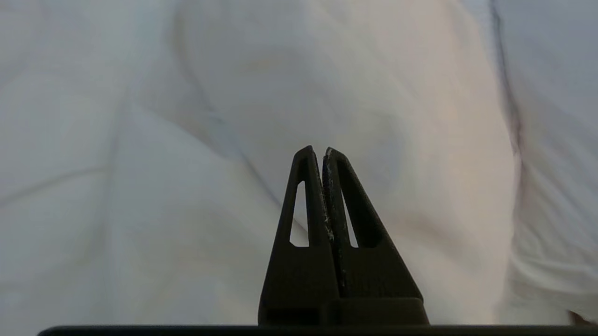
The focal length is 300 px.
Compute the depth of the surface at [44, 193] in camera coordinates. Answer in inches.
around 9.5 inches

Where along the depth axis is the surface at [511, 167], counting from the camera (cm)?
around 44.0 centimetres

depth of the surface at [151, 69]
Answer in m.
around 0.298 metres

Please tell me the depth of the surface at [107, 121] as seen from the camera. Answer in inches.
around 11.0 inches

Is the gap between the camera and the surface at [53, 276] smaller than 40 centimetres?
yes

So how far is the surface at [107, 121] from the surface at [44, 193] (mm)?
around 79 millimetres

